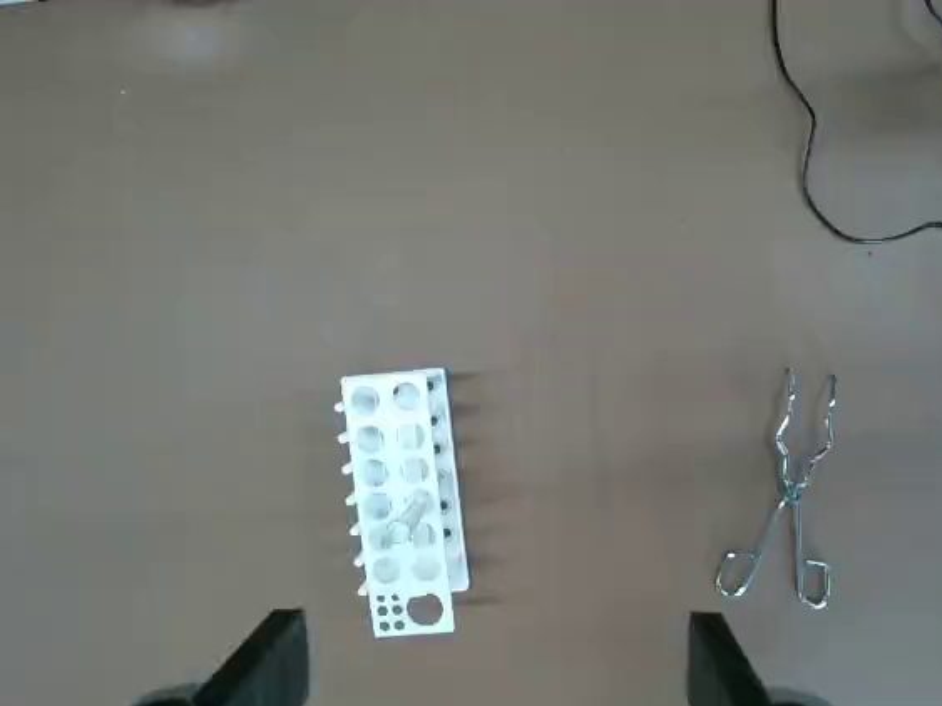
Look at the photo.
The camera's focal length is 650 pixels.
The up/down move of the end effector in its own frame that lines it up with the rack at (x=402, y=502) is 7 centimeters down.
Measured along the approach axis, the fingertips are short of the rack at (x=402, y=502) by 38 centimeters.
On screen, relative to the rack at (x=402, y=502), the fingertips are lower.
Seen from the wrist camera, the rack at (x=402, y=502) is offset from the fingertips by 11 centimeters left.
